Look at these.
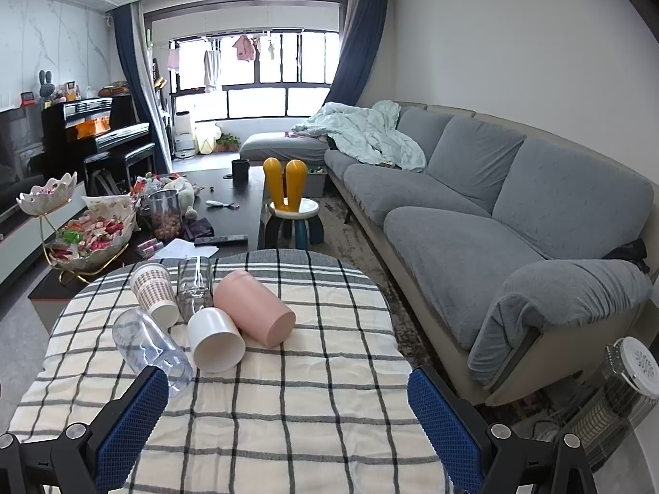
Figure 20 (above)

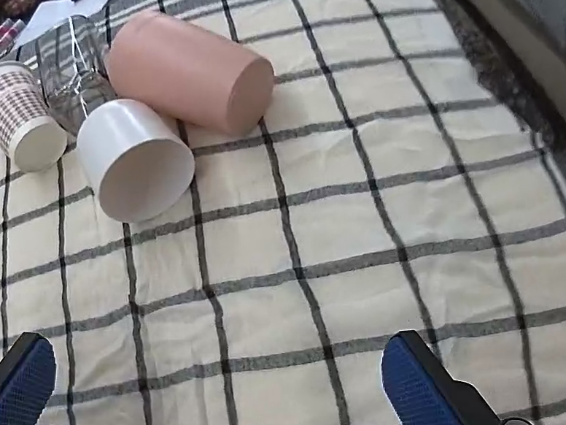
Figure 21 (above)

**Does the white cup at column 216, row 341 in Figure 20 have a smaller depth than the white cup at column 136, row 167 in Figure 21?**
Nope.

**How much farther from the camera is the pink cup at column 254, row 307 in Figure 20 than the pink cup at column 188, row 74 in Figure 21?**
10.1 cm.

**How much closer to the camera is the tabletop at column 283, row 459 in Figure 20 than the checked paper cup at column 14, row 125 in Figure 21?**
6.0 cm.

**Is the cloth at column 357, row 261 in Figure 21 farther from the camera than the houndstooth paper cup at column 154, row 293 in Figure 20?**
Nope.

